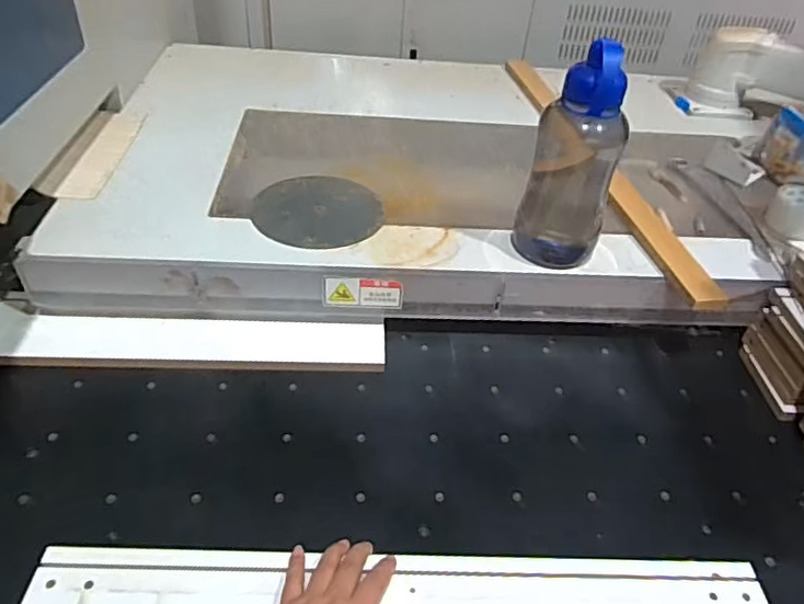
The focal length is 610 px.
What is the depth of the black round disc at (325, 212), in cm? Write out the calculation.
Edge pixels: (248, 214), (384, 214)
Physical size: about 18.8 cm
Size in pixels = 384 - 248 = 136 px
Depth = focal length * physical size / size in pixels = 610 * 18.8 / 136 = 84.3 cm
